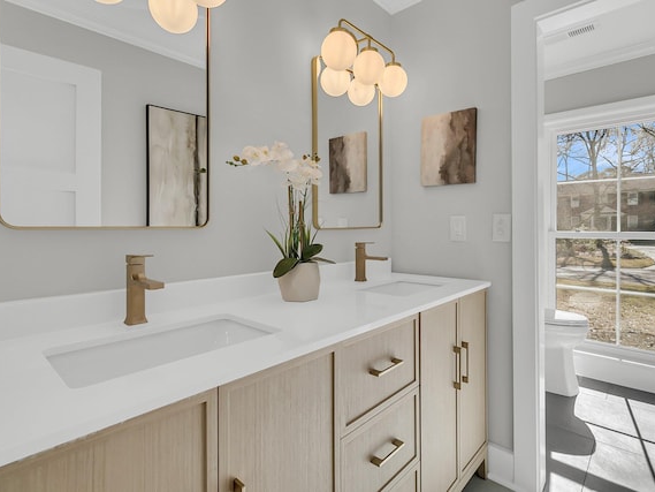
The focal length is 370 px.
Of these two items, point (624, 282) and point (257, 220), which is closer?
point (257, 220)

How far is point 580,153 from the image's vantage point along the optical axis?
295cm

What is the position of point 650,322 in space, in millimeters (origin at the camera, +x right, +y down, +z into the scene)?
(2359, 554, 2665)

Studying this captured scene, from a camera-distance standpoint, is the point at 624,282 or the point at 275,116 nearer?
the point at 275,116

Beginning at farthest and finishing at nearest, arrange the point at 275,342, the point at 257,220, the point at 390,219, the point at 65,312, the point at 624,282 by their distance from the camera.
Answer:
the point at 624,282 > the point at 390,219 > the point at 257,220 > the point at 65,312 > the point at 275,342

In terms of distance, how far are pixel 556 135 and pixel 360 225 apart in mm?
2224

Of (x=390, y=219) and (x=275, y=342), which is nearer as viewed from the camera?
(x=275, y=342)

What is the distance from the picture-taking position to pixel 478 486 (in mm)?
1653

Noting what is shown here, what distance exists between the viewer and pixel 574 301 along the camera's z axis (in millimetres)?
3023

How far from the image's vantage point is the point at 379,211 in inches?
79.0

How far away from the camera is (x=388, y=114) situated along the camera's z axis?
2.05 metres

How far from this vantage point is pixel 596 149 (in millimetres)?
2874

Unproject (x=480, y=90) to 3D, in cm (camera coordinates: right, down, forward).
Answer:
(72, -72, 172)

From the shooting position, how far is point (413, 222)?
199cm

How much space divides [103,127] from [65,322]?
52 centimetres

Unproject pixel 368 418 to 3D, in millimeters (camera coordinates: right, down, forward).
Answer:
(112, 465, 1003)

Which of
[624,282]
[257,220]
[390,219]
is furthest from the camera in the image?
[624,282]

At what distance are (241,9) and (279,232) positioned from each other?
816 millimetres

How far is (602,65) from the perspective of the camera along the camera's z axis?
2681mm

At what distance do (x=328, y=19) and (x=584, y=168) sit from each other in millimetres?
2426

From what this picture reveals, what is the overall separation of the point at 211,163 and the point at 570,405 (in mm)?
2566

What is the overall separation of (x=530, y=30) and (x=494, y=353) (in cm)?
141

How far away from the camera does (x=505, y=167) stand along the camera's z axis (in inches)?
65.3
